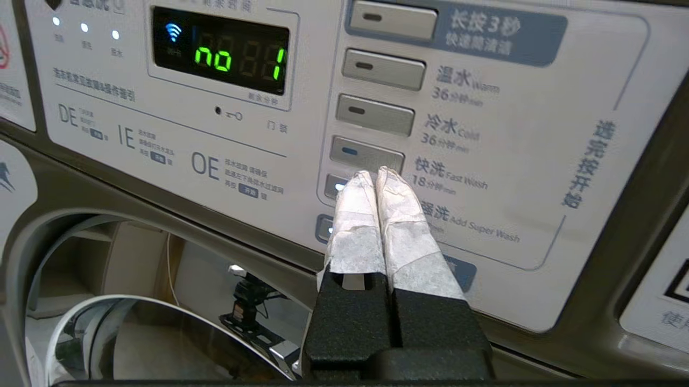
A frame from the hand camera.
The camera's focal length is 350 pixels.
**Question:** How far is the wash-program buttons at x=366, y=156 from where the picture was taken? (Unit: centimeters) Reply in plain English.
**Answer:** Looking through the camera, the wash-program buttons at x=366, y=156 is about 14.1 centimeters away.

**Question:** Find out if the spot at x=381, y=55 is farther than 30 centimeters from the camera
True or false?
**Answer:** False

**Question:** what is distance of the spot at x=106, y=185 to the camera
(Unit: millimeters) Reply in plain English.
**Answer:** The camera is separated from the spot at x=106, y=185 by 213 millimeters.

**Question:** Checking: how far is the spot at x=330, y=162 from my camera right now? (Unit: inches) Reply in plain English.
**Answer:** From the viewpoint of this photo, the spot at x=330, y=162 is 5.8 inches away.

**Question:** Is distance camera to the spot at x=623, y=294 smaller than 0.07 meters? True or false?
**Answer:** False

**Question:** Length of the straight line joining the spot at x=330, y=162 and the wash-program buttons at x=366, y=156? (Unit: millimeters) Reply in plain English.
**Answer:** The actual distance between the spot at x=330, y=162 and the wash-program buttons at x=366, y=156 is close to 16 millimeters.

